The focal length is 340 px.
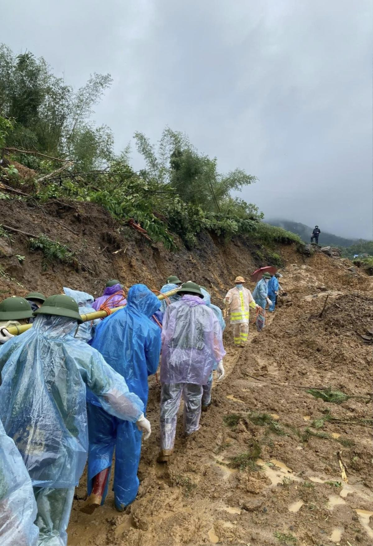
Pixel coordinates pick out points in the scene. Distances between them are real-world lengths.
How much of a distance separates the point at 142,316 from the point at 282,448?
1.91 metres

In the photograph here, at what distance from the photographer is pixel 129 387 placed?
279 centimetres

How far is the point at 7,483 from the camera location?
54.7 inches

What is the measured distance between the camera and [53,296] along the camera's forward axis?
209 cm

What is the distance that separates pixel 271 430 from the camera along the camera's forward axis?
3.71 metres

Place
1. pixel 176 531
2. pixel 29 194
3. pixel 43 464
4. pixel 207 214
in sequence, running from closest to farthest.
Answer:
1. pixel 43 464
2. pixel 176 531
3. pixel 29 194
4. pixel 207 214

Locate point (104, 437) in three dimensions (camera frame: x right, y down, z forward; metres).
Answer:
(-0.64, 1.29, 2.65)

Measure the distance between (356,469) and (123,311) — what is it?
2534 millimetres

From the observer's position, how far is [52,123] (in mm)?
13641

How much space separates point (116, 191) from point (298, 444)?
8.58 metres

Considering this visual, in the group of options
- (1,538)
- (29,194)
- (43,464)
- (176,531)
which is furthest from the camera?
(29,194)

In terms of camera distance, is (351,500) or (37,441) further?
(351,500)

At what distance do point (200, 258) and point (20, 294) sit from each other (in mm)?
9144

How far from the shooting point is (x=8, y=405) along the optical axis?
1861mm

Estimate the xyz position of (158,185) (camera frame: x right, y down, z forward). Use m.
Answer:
(-0.96, -2.95, 11.35)

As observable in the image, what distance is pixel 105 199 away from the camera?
9547mm

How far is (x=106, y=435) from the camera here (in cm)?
265

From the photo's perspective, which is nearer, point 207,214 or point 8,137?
point 8,137

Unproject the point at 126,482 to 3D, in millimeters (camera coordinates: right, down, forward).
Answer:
(-471, 1640, 2635)

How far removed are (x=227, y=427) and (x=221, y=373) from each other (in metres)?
0.71

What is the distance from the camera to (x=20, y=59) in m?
12.2

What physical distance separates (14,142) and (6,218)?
584cm

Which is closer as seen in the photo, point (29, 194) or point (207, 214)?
point (29, 194)
